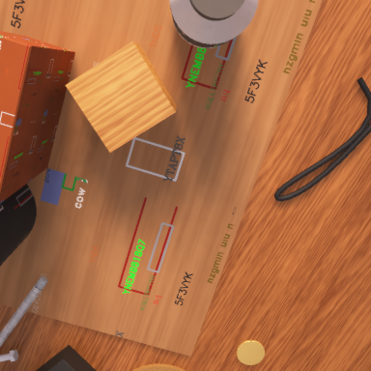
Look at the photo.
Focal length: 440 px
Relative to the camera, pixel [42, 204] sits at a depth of 35.7cm.
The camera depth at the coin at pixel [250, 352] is 39.5cm.
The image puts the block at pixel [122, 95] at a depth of 28.3cm.
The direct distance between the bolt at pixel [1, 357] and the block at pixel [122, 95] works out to 26.8cm.
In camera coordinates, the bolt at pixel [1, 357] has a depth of 38.9cm.
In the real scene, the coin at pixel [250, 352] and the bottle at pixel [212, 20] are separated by 29.2cm, point to point.
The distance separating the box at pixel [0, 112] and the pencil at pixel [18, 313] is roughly 20.8cm.
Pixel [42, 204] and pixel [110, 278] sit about 8.6cm from each other.
